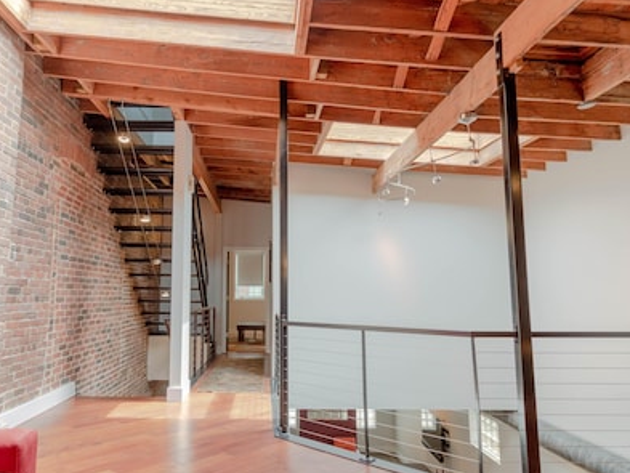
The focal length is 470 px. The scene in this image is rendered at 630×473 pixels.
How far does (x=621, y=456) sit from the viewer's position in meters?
4.92

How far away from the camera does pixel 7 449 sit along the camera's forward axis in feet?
5.50

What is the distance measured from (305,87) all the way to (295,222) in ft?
8.20

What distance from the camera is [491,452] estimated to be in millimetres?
7308

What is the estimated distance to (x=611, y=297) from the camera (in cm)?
537

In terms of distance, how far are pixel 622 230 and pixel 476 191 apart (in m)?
2.10

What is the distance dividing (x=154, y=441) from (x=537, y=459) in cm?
254

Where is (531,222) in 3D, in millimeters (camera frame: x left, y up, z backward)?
(-2975, 201, -6812)

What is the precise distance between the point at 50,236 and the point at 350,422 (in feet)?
15.1

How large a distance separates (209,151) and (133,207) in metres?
1.45

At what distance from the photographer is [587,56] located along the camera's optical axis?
401 cm

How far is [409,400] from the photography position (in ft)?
21.3

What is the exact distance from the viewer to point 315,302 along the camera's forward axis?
6430 millimetres

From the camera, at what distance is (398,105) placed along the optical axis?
4.38 m

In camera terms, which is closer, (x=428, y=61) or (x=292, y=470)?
(x=292, y=470)

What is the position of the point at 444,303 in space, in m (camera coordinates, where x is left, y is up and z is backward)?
(-1.79, -0.95, -6.75)

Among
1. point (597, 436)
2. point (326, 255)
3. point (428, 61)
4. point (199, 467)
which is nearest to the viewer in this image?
point (199, 467)

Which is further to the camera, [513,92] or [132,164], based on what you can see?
[132,164]

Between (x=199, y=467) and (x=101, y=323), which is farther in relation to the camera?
(x=101, y=323)

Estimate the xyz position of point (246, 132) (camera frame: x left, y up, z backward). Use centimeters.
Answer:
(88, 130, -576)

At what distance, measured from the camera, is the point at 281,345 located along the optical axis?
12.7ft

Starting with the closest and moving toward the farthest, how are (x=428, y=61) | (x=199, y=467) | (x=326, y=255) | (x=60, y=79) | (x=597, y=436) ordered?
(x=199, y=467)
(x=428, y=61)
(x=60, y=79)
(x=597, y=436)
(x=326, y=255)

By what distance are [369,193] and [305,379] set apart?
273 centimetres
